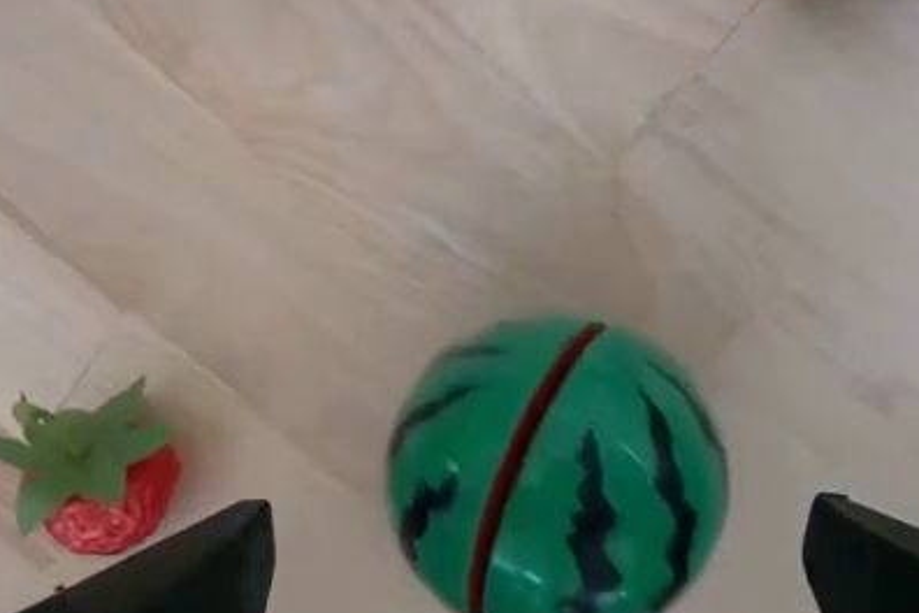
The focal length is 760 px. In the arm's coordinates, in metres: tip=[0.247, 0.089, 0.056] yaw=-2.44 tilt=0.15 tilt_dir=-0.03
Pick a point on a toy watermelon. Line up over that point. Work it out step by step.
Toy watermelon: at (558, 481)
Spot straight below the gripper: (538, 500)
Error right in the picture ≈ 0.003 m
Error up in the picture ≈ 0.002 m
Picture right, in the arm's axes = (cos(yaw), sin(yaw)) = (cos(-2.44), sin(-2.44)) = (-0.764, -0.645)
Picture up, in the arm's axes = (-sin(yaw), cos(yaw)) = (0.645, -0.764)
Move = error right × picture right + error up × picture up = 0.003 × (-0.764, -0.645) + 0.002 × (0.645, -0.764) = (-0.001, -0.003) m
New position = tip + move = (0.247, 0.089) + (-0.001, -0.003) = (0.246, 0.086) m
Distance to move = √((-0.001)² + (-0.003)²) = 0.003 m
Lined up to begin with (within 0.02 m)? 0.003 < 0.02, so yes
